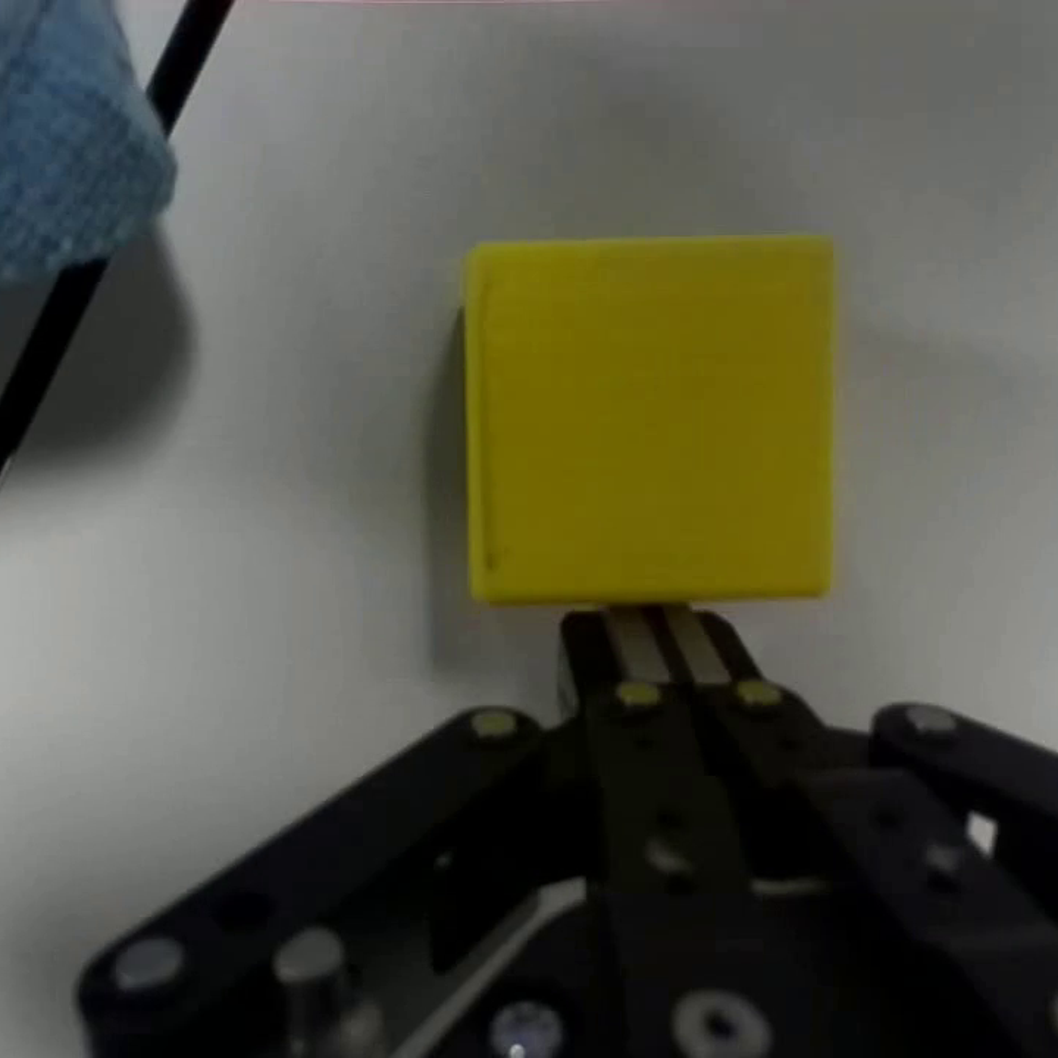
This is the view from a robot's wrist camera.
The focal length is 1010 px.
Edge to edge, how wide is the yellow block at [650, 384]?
5.2 cm.
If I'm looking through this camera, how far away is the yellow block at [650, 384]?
14.3 cm.
